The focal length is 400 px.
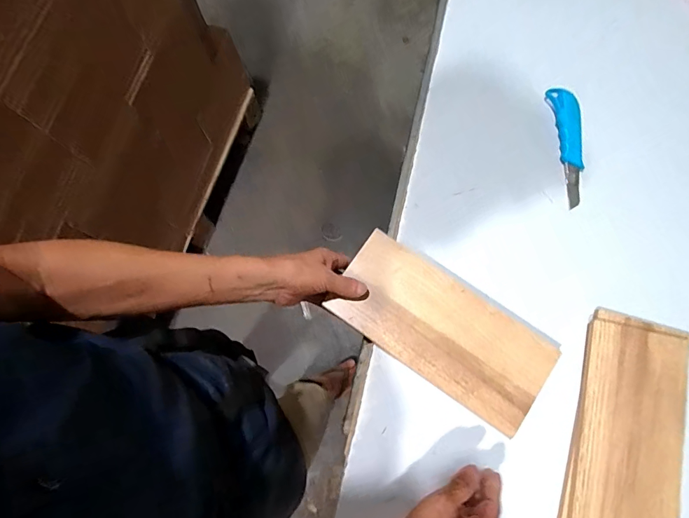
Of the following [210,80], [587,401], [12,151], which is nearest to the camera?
[587,401]

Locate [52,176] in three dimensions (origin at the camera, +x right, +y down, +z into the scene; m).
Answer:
(-0.515, -0.143, 0.739)

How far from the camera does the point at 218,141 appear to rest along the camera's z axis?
143.7cm

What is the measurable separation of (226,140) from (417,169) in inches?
41.08

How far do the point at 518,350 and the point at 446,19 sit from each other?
531mm

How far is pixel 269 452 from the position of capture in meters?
0.445

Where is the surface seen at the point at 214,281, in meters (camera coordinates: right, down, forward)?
(-0.146, 0.027, 0.454)

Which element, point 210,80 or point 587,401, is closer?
point 587,401

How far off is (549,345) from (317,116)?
4.945 feet

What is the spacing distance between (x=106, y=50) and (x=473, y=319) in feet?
2.793

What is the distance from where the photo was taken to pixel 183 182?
1.374 m

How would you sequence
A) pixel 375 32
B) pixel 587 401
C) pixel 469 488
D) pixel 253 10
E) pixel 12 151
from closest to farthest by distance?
pixel 469 488 → pixel 587 401 → pixel 12 151 → pixel 253 10 → pixel 375 32

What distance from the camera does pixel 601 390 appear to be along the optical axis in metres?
0.487

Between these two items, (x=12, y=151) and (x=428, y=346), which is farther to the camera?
(x=12, y=151)

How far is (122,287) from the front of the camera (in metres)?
0.416

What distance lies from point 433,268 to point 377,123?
1.418 m

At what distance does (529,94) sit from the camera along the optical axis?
61.6 centimetres

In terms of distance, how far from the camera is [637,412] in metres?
0.482

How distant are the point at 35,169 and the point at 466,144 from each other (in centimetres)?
72.6

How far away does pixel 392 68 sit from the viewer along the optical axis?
1.737m

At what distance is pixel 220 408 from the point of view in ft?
1.393

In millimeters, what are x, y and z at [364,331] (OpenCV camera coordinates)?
(27, 96, 512)

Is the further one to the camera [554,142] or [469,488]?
[554,142]
